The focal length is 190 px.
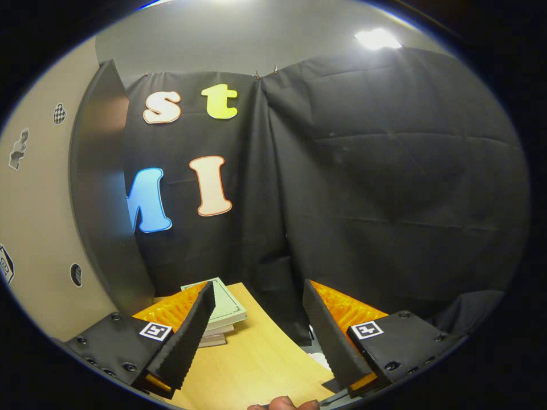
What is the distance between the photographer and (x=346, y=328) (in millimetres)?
71

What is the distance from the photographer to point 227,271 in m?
0.765

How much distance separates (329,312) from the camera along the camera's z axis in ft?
0.292

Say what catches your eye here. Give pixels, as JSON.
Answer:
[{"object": "tabletop", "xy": [257, 364]}]

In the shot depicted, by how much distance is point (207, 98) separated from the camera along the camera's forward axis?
26.71 inches

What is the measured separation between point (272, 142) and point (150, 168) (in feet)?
1.856

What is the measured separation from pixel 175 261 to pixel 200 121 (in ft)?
2.231

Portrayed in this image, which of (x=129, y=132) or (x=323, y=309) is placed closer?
(x=323, y=309)

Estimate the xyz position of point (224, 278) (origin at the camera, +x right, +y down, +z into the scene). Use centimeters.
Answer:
(-22.1, 38.2, 75.5)

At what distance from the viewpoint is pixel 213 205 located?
28.11 inches

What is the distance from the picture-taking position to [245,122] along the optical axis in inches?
31.50

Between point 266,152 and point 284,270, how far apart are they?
649 mm

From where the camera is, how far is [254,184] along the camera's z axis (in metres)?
0.805

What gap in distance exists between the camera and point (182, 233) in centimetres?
64.2

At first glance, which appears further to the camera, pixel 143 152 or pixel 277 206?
pixel 277 206

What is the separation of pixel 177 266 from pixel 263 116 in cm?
89.5

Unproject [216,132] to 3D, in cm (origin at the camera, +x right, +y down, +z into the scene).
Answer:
(-24.4, -36.5, 72.4)
